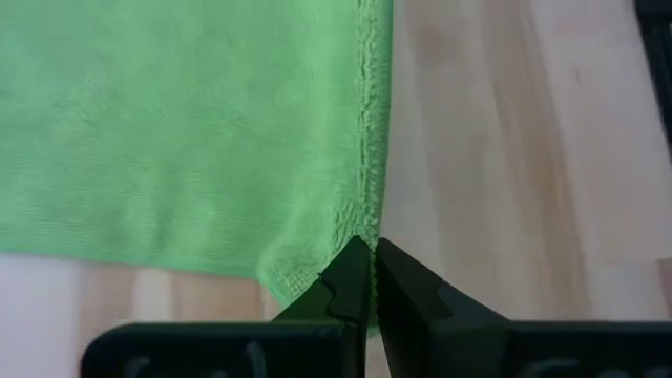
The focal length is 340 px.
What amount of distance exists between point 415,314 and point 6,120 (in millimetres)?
210

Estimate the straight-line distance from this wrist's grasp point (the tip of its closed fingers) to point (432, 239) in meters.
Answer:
0.074

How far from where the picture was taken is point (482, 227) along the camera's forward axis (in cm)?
17.6

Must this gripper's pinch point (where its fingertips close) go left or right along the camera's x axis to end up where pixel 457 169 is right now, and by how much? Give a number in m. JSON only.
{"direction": "right", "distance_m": 0.052}

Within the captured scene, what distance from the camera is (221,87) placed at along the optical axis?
0.570 ft

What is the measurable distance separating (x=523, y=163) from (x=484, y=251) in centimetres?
5.3

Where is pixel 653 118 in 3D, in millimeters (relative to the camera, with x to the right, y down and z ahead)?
(179, -42, 191)

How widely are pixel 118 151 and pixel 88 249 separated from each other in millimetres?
49

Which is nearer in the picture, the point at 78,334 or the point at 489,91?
the point at 78,334

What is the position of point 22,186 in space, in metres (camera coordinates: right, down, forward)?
(-0.150, -0.003, 0.159)

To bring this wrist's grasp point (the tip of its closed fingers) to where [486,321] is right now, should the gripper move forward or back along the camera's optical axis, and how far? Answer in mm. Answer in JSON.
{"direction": "back", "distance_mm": 52}

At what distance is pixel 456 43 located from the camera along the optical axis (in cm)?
19.1

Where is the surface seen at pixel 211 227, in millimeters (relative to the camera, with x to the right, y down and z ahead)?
(-62, 17, 164)

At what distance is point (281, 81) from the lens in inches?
6.97

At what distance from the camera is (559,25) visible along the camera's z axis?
0.197 metres

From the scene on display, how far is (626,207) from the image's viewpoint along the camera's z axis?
0.182 meters

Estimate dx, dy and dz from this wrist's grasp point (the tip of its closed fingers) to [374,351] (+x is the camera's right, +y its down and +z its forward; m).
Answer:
(0.007, 0.057, 0.053)

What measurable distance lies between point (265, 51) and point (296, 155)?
58 mm

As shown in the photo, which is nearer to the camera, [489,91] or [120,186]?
[120,186]

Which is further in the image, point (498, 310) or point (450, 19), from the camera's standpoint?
point (450, 19)

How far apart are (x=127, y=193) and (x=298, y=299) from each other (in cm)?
13.7

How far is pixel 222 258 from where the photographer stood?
163 mm

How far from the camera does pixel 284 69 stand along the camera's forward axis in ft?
0.583

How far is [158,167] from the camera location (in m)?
0.166

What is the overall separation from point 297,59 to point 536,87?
0.438 ft
